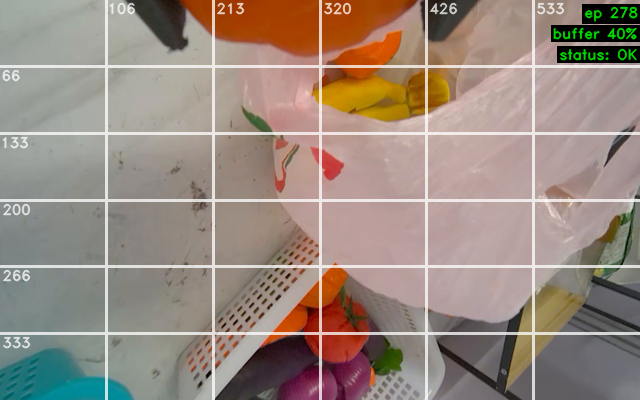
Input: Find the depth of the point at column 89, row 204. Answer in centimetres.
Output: 26.5
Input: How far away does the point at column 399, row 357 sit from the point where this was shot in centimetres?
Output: 51.7
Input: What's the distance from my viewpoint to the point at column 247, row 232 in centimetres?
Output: 36.1
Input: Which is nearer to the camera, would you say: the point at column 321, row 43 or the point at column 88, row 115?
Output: point at column 321, row 43
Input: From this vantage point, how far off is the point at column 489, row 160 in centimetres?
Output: 13.2
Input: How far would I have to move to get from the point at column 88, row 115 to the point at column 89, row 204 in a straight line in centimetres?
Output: 6.3
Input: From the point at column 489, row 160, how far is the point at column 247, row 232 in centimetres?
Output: 27.1
